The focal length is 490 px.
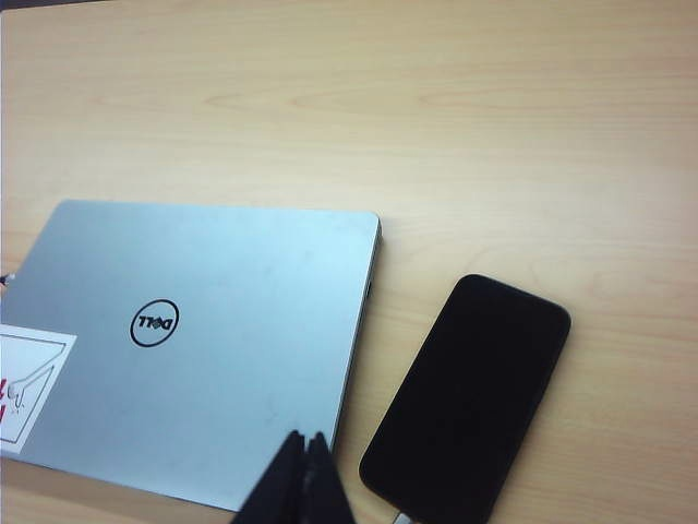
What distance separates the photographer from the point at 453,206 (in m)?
0.411

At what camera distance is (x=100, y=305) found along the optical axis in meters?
0.407

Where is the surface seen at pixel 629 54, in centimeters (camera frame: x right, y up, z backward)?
(25.2, 19.0, -45.8)

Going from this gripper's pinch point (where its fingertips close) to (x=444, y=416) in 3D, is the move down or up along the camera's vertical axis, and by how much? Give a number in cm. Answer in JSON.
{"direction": "down", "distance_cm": 6.1}

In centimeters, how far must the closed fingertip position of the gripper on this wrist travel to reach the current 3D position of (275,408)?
24.6

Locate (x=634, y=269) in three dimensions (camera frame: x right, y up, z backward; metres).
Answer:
(0.196, -0.006, -0.351)

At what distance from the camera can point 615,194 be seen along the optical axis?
1.261 feet

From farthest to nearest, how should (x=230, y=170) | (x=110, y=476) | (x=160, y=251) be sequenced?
1. (x=230, y=170)
2. (x=160, y=251)
3. (x=110, y=476)

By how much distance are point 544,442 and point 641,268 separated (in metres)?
0.143

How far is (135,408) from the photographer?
0.352 metres

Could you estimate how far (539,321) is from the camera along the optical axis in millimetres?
332

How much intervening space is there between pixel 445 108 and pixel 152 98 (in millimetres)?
342

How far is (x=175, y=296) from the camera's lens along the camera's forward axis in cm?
39.6

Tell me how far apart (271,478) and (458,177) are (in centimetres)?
37.4

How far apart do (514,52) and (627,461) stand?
37.9cm

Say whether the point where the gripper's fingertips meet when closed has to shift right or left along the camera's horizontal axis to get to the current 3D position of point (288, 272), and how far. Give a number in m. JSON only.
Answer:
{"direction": "left", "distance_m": 0.043}

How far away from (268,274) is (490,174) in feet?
0.666

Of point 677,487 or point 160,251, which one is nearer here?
point 677,487

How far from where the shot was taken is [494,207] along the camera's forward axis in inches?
15.81

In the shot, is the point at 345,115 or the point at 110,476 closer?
the point at 110,476

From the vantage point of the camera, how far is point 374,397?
34.1cm

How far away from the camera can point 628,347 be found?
32.4 centimetres

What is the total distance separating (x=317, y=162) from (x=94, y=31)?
457 mm

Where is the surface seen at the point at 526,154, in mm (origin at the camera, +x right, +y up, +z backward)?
(145, 90, -423)

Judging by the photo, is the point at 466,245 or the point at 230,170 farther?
the point at 230,170

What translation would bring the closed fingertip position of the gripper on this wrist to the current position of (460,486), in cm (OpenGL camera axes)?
(7.1, -9.5, -19.6)

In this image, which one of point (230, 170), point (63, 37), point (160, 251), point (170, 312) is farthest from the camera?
point (63, 37)
